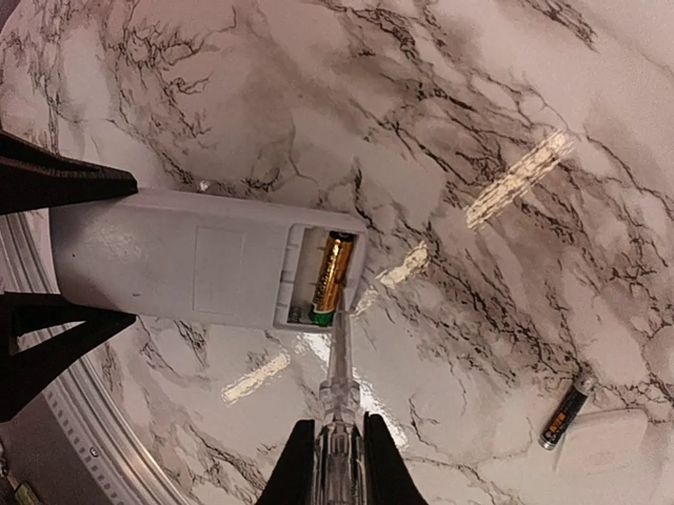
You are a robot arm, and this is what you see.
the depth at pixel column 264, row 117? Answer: roughly 176 mm
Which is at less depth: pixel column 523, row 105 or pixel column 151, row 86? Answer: pixel column 523, row 105
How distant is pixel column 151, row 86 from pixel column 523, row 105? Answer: roughly 216 mm
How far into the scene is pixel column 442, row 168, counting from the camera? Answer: roughly 152 mm
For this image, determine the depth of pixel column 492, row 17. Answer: roughly 137 mm
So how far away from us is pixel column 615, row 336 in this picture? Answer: roughly 130 mm
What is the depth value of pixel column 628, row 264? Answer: roughly 127 mm
